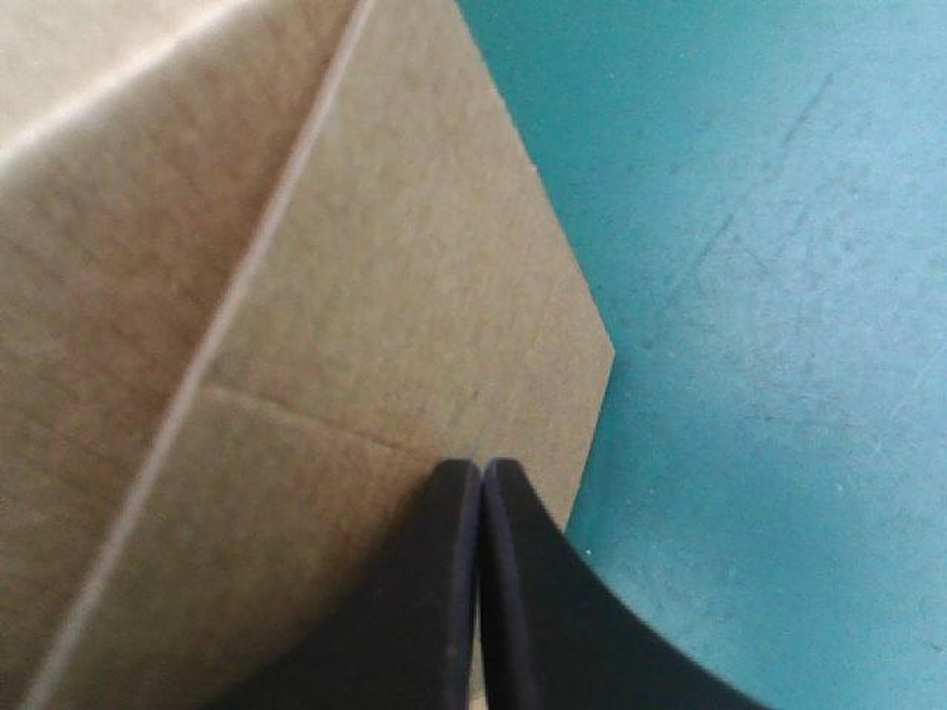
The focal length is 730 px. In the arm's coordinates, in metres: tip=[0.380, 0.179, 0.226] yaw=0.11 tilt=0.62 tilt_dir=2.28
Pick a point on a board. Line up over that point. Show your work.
Board: pixel (296, 324)
Where the gripper would land: (623, 471)
Offset right in the image ≈ -0.002 m
Offset up in the image ≈ 0.025 m
Image right, in the arm's axes = (cos(yaw), sin(yaw)) = (cos(0.11), sin(0.11)) = (0.994, 0.110)
Image up, in the arm's axes = (-sin(yaw), cos(yaw)) = (-0.110, 0.994)
Move = offset right * image right + offset up * image up = -0.002 * (0.994, 0.110) + 0.025 * (-0.110, 0.994) = (-0.005, 0.025) m
New position = tip + move = (0.380, 0.179) + (-0.005, 0.025) = (0.375, 0.204) m
Distance to move = sqrt((-0.005)^2 + 0.025^2) = 0.025 m
Lined up before the move (within 0.02 m)? 0.025 >= 0.02, so no
